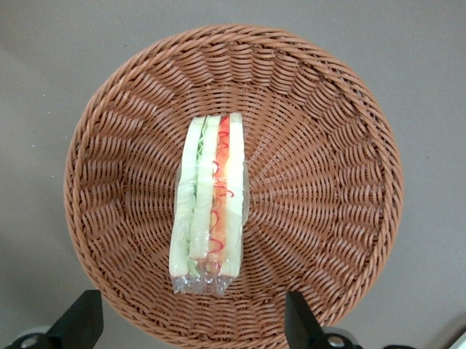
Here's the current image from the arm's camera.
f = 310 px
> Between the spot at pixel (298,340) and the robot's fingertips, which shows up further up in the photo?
The robot's fingertips.
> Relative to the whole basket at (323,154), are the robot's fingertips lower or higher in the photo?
Lower.
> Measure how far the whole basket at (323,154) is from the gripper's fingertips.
Approximately 0.199 metres.
